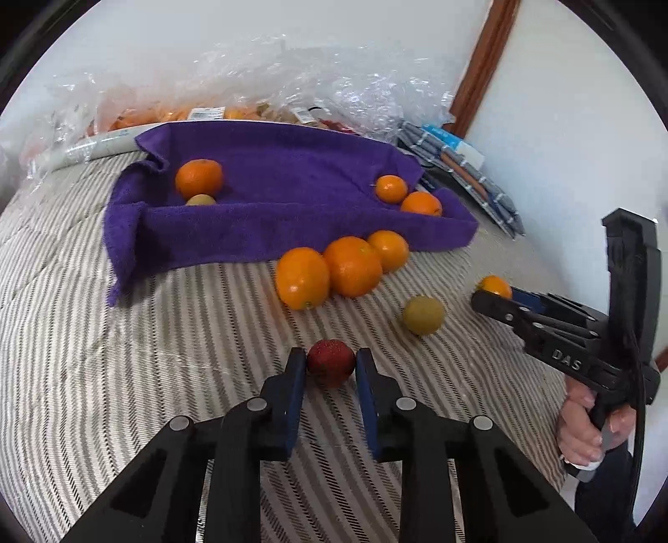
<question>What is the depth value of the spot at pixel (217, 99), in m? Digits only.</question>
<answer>0.295</answer>
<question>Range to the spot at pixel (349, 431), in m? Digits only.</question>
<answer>0.112</answer>
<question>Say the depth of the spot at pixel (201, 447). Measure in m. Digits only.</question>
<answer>0.061</answer>
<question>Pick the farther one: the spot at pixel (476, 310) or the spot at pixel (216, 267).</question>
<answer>spot at pixel (476, 310)</answer>
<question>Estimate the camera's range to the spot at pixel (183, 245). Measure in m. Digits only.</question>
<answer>0.136</answer>
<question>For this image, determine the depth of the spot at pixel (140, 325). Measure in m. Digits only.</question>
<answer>0.113</answer>
